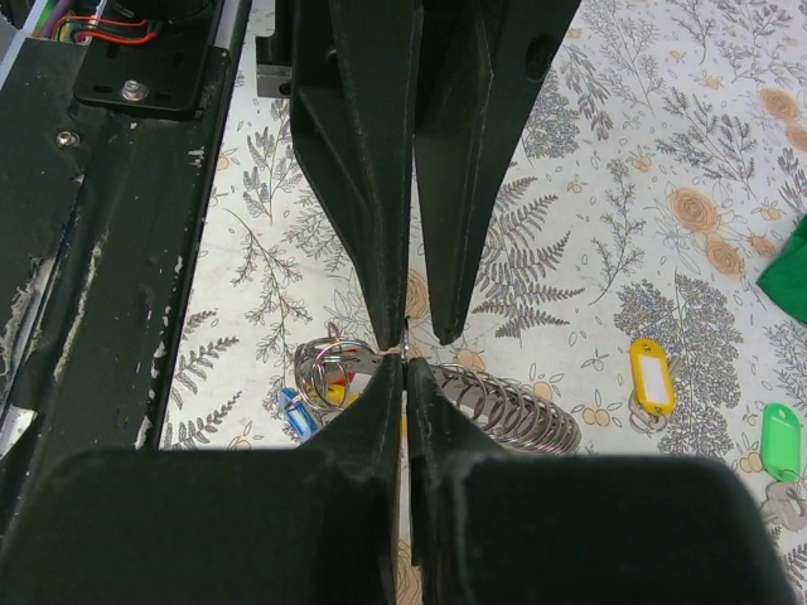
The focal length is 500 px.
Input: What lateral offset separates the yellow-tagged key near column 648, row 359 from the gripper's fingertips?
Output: 14 cm right.
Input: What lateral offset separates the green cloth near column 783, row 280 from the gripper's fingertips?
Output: 26 cm right.
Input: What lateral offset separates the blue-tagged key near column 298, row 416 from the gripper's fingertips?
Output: 5 cm left.
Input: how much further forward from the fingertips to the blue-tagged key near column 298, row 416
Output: ~3 cm.
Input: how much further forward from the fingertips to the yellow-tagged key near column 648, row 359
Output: ~8 cm.
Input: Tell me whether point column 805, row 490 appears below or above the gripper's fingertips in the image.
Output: Below.
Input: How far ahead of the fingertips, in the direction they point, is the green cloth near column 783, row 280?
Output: ~15 cm.
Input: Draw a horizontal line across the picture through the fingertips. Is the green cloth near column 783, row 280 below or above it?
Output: Above.
